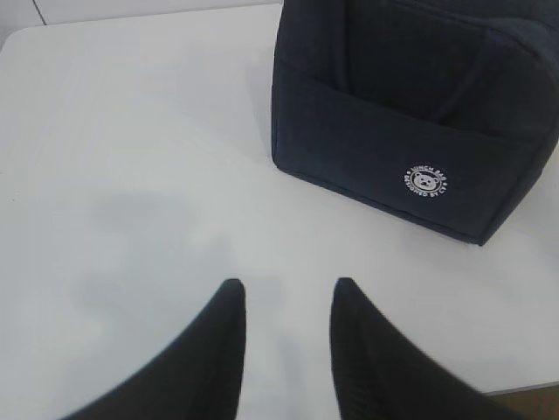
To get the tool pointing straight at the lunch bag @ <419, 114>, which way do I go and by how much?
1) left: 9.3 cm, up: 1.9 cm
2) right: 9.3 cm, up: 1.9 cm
2) right: 9.3 cm, up: 1.9 cm
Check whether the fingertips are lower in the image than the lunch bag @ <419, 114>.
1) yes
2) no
1) yes
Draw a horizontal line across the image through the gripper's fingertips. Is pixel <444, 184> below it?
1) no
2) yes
1) no
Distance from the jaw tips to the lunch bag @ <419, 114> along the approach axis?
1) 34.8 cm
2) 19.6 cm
2) 19.6 cm
